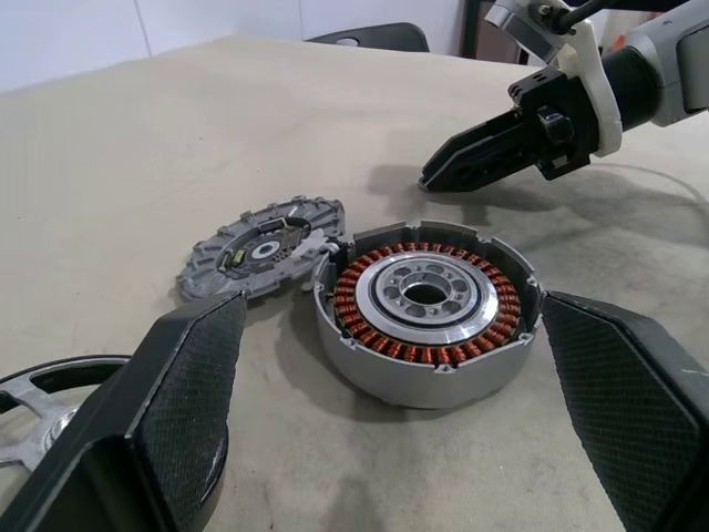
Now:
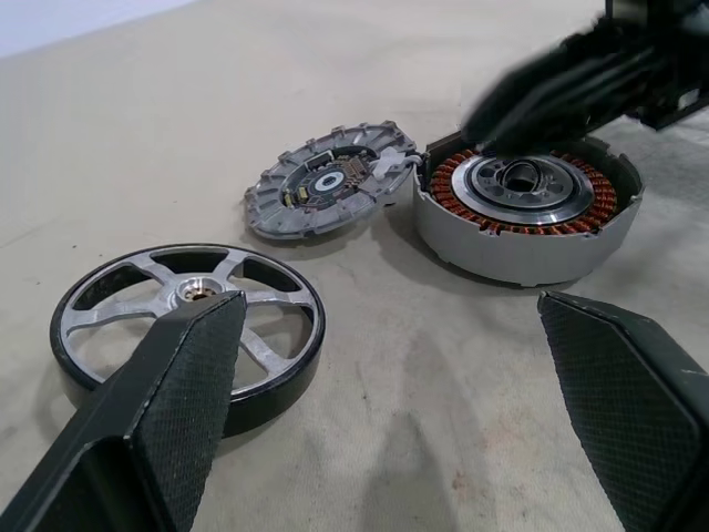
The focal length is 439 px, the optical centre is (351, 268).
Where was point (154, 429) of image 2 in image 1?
on the gripper
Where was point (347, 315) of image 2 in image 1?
[256, 425]
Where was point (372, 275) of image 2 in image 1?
[285, 376]
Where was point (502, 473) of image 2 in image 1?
out of view
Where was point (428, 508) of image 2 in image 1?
out of view
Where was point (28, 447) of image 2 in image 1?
out of view
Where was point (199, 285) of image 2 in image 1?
hidden
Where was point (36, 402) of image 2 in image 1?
out of view
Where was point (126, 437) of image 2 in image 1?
on the gripper
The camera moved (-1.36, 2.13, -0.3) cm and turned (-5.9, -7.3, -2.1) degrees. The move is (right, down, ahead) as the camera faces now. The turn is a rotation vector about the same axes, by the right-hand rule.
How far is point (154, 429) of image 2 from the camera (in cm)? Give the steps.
Match in image 1: it moves with the camera, so can't triangulate
Depth: about 6.0 cm
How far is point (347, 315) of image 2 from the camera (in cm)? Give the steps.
Match in image 1: (256, 425)
Lens distortion: small
Corrected for the turn = (256, 425) rotated by (5.9, 7.3, 2.1) degrees = (311, 371)
Disparity in y = 371 - 315 = 56 px
Pixels from centre = 371 - 268 = 103 px
Depth = (focal length * move down - pixels from centre * move ahead) / disparity = (439 * 2.13 - 103 * (-0.3)) / 56 = (935.07 - (-30.9)) / 56 = 965.97 / 56 = 17.2 cm
